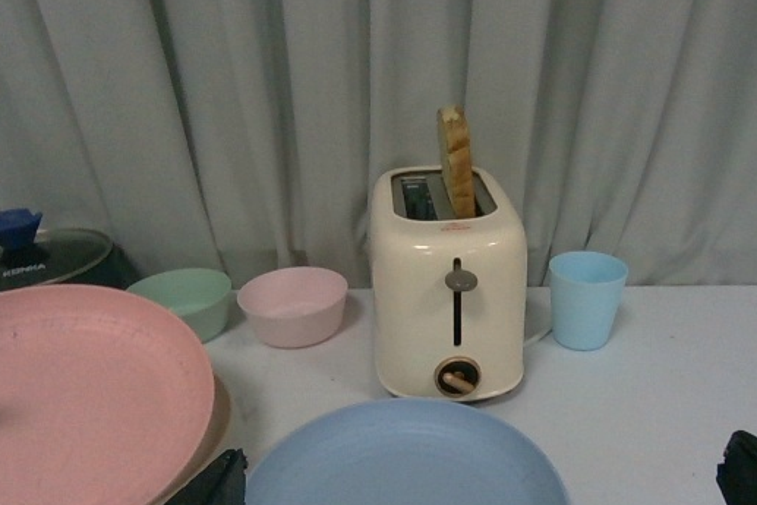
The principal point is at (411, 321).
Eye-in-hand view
pos of the toaster relative to cam, x right, y down, z forward, in centimeters (2.8, -3.6, 44.8)
